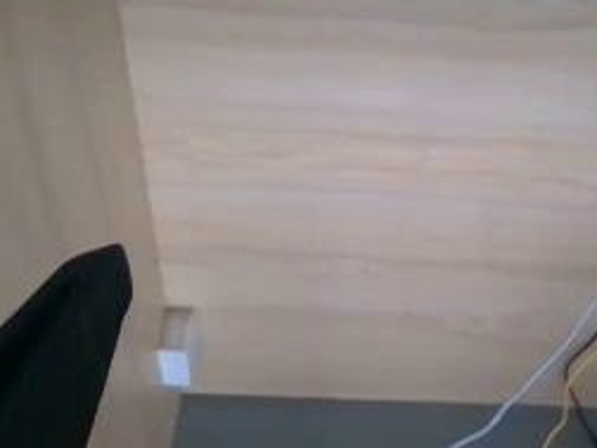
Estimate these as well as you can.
- the surface at <143, 427> distance from lens (centimeters): 104
- distance from camera to the surface at <280, 439> (centimeters): 123
- viewer distance to the surface at <202, 235> (centimeters): 107
